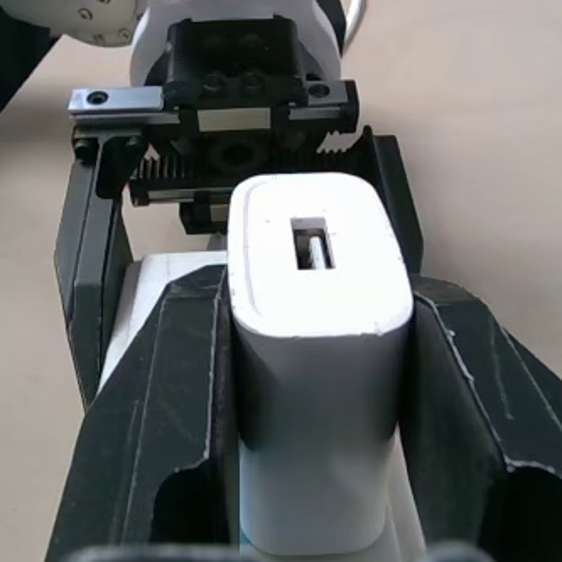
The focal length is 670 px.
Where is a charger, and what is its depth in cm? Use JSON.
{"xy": [318, 323], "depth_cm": 7.6}
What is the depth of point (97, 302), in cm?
13.2
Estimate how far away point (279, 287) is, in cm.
8.1
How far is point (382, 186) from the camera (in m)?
0.15
